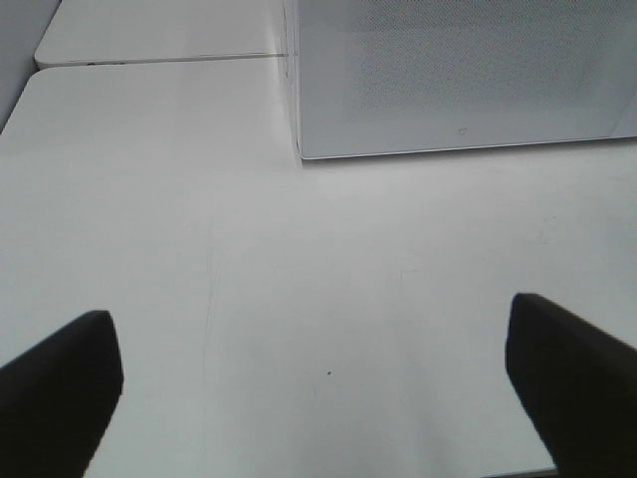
Before approaching the microwave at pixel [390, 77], the arm must first move 73 mm to the right and 32 mm up.
To be level with the microwave, the gripper must still advance 362 mm.
